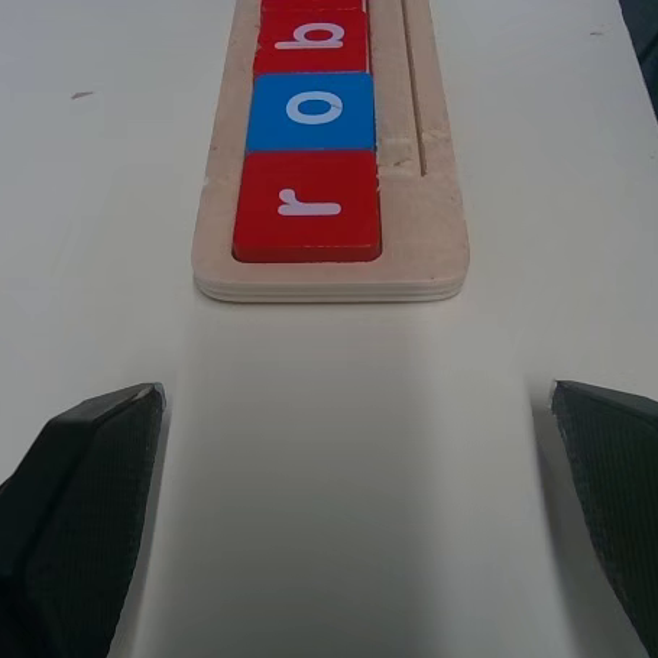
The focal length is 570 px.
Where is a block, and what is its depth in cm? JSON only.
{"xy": [307, 203], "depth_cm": 12.5}
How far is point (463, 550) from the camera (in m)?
0.096
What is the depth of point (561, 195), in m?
0.136
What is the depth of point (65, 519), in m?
0.066
